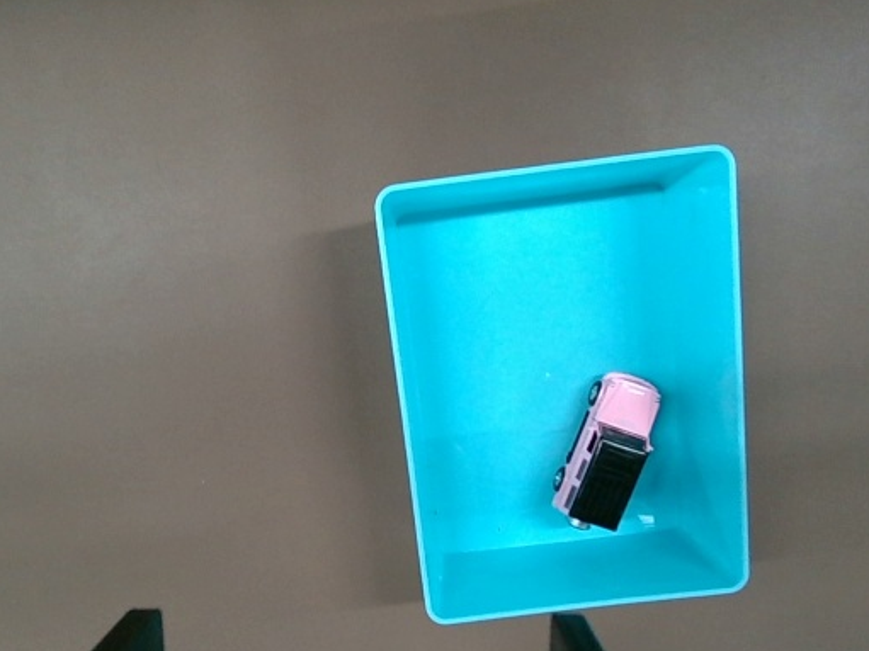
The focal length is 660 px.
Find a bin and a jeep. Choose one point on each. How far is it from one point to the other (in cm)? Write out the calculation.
Bin: pixel (420, 473), depth ≈ 49.4 cm
Jeep: pixel (607, 447), depth ≈ 49.9 cm
Difference in the image plane ≈ 14.3 cm
Depth difference = 49.9 − 49.4 = 0.5 cm
Total distance = √(difference in the image plane² + depth difference²) = √(14.3² + 0.5²) = 14.3 cm
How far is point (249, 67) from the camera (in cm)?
51.5
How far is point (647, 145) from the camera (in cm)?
51.7
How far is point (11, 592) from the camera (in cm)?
59.2
